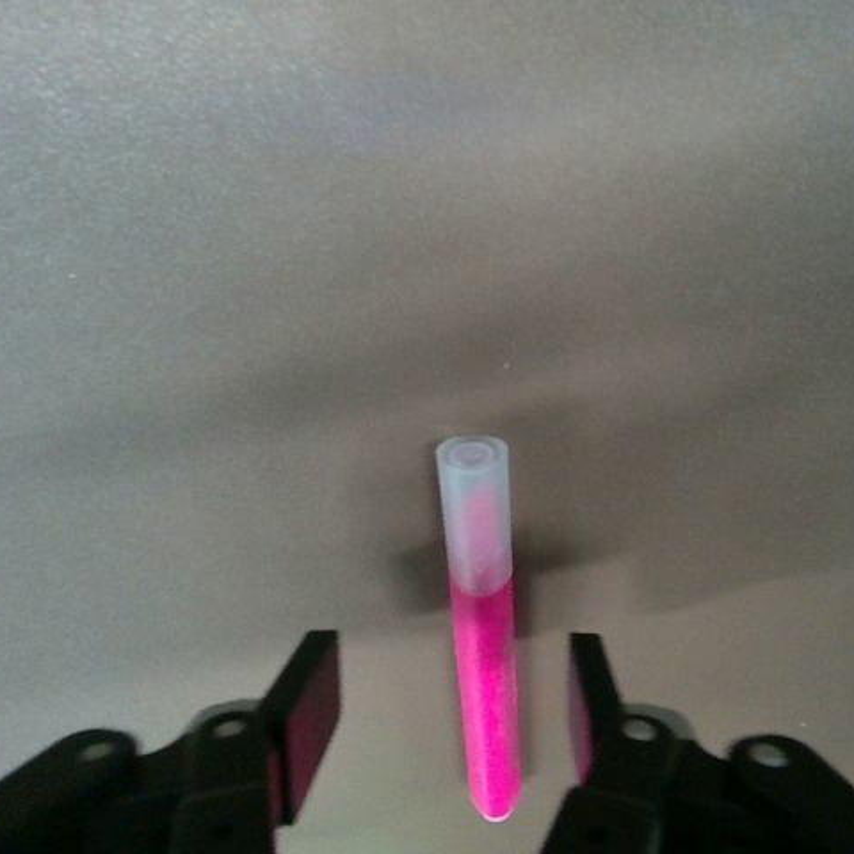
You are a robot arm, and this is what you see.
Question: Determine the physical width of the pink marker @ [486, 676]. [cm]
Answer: The pink marker @ [486, 676] is roughly 1.6 cm across.

